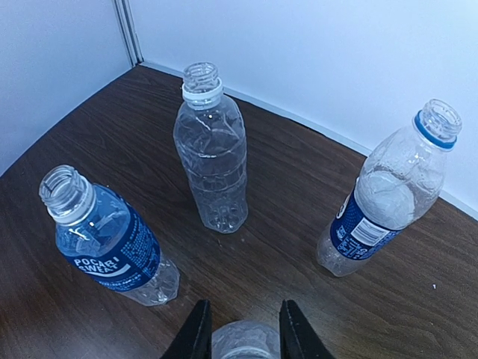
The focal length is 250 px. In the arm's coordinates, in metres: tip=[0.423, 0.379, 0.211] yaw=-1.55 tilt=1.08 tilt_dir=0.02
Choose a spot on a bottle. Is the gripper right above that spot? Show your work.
Bottle: pixel (105, 239)
Where the gripper would land: (249, 336)
Offset right in the picture ≈ -0.085 m
Offset up in the picture ≈ 0.041 m
Picture right, in the arm's axes = (cos(yaw), sin(yaw)) = (cos(-1.55), sin(-1.55)) = (0.021, -1.000)
Picture up, in the arm's axes = (-sin(yaw), cos(yaw)) = (1.000, 0.021)
Move = offset right * picture right + offset up * picture up = -0.085 * (0.021, -1.000) + 0.041 * (1.000, 0.021) = (0.039, 0.086) m
Target = tip + move = (0.423, 0.379) + (0.039, 0.086) = (0.462, 0.465) m
Distance to move = sqrt(0.039^2 + 0.086^2) = 0.094 m
Lined up (within 0.02 m)? 0.094 >= 0.02, so no
